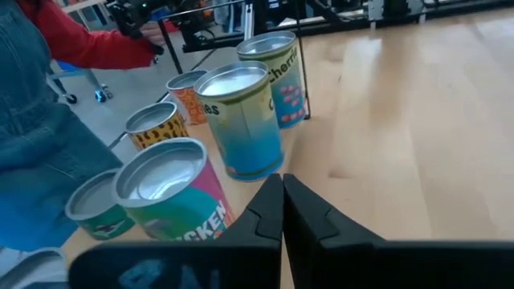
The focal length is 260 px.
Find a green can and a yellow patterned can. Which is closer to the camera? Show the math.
Green can: pixel (91, 209), depth ~ 24.5 cm
Yellow patterned can: pixel (154, 125), depth ~ 28.6 cm
Compare the depths: 24.5 < 28.6
Closer: green can
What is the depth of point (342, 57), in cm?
57.5
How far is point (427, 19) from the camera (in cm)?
64.3
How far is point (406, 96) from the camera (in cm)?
40.3
